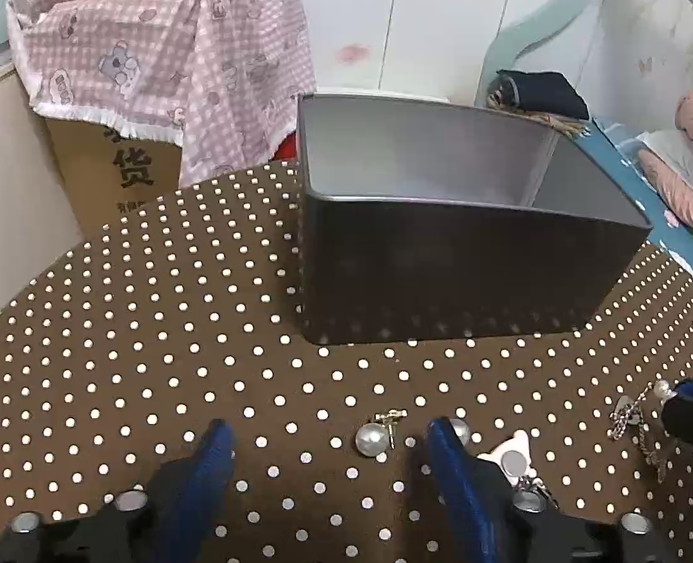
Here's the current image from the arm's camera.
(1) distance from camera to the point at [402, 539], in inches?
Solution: 4.0 inches
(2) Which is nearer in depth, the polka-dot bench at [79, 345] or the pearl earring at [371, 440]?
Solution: the pearl earring
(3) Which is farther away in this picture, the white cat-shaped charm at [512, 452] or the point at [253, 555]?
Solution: the white cat-shaped charm at [512, 452]
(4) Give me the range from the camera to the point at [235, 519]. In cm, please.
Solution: 10.3 centimetres
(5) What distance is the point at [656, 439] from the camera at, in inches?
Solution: 5.1 inches
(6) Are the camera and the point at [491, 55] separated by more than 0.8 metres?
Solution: yes
